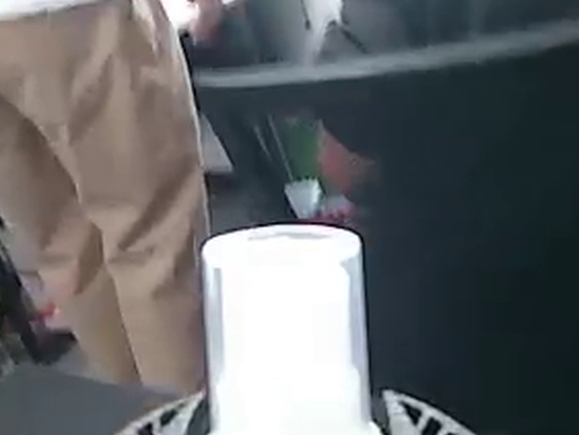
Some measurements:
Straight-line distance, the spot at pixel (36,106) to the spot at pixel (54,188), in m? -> Approximately 0.186 m.
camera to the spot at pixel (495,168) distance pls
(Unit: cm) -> I'd say 59.1 cm.
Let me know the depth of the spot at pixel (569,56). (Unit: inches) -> Its depth is about 21.0 in.
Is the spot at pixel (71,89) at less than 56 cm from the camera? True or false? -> false
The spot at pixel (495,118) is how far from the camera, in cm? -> Roughly 56.7 cm from the viewpoint.
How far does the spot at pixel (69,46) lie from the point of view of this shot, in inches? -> About 39.6 in from the camera.
